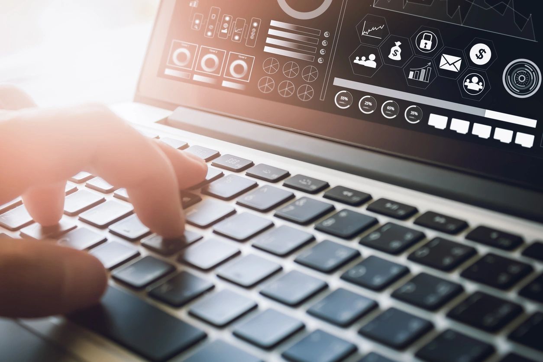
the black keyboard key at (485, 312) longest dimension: 2 cm
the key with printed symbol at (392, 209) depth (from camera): 22 cm
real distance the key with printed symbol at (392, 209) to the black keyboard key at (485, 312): 5 cm
